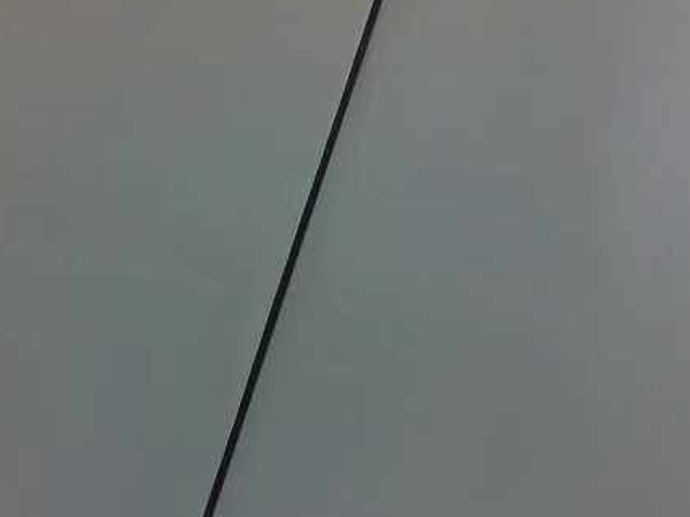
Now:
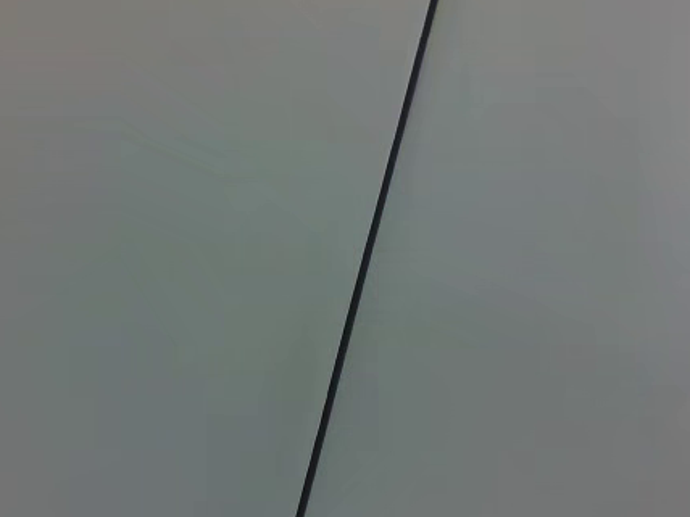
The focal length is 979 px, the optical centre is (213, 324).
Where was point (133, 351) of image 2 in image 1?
[27, 319]
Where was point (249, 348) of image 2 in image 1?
[162, 325]
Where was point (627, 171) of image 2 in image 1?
[590, 158]
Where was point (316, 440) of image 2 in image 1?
[232, 433]
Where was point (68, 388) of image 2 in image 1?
out of view
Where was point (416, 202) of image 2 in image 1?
[360, 175]
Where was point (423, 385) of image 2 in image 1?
[354, 379]
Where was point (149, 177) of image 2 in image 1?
[59, 121]
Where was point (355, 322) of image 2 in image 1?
[284, 304]
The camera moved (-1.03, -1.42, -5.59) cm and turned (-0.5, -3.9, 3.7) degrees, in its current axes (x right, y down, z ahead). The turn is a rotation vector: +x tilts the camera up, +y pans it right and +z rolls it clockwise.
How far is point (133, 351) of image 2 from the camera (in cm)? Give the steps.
Match in image 1: (27, 319)
Lens distortion: small
Without the rotation = (27, 319) rotated by (0.5, 3.9, -3.7) degrees = (95, 320)
Disparity in x = 95 - 133 = -38 px
Pixels from centre = 95 - 213 = -118 px
Depth = (focal length · move right - pixels from centre · move ahead) / disparity = (979 · (-1.03) - (-118) · (-5.59)) / (-38) = (-1008.37 - 659.62) / (-38) = -1667.99 / (-38) = 43.9 cm
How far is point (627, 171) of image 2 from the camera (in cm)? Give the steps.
Match in image 1: (590, 158)
Lens distortion: small
Without the rotation = (590, 158) rotated by (0.5, 3.9, -3.7) degrees = (657, 117)
Disparity in y = 117 - 171 = -54 px
Pixels from centre = 117 - 324 = -207 px
Depth = (focal length · move down - pixels from centre · move ahead) / disparity = (979 · (-1.42) - (-207) · (-5.59)) / (-54) = (-1390.18 - 1157.13) / (-54) = -2547.31 / (-54) = 47.2 cm
